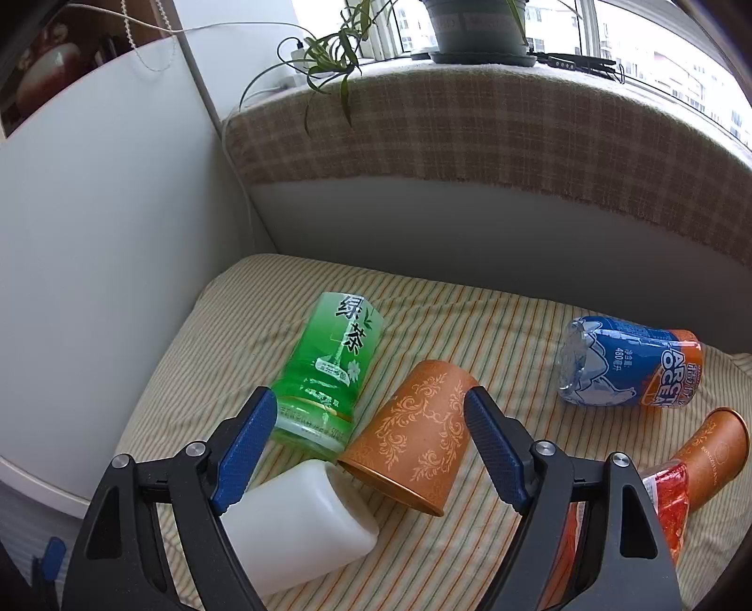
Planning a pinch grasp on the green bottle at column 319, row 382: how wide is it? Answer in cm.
About 5 centimeters.
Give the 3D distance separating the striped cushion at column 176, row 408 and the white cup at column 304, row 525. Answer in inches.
About 9 inches.
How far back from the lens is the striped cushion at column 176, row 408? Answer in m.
About 0.25 meters.
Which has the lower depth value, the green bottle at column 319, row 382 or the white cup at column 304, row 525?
The white cup.
